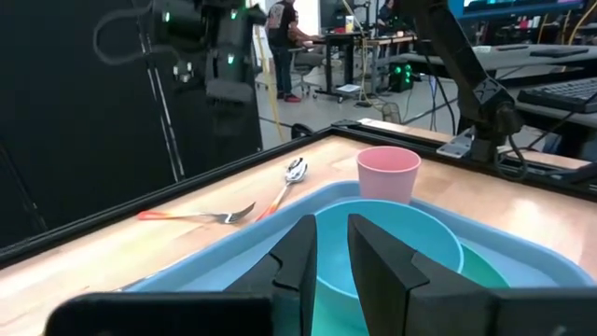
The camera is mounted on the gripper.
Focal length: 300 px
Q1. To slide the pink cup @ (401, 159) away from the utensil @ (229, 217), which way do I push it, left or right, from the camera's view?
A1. right

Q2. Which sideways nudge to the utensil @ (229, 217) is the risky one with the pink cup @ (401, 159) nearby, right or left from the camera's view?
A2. right

